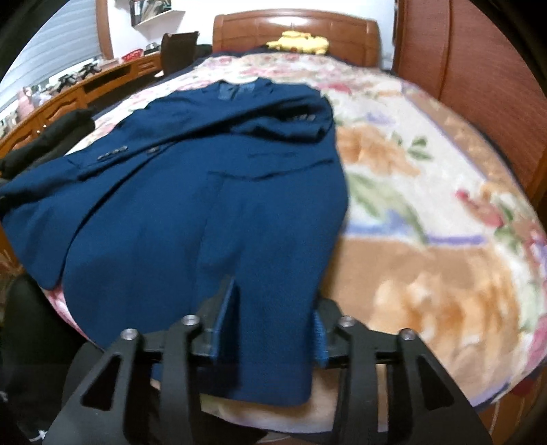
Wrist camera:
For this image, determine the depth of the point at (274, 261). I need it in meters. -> about 0.122 meters
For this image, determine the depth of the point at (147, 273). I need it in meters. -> about 0.120 meters
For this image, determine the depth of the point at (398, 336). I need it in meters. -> about 0.065 meters
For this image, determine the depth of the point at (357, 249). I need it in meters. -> about 0.140 meters
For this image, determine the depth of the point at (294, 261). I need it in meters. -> about 0.119 meters
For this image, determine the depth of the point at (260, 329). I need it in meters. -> about 0.098 meters
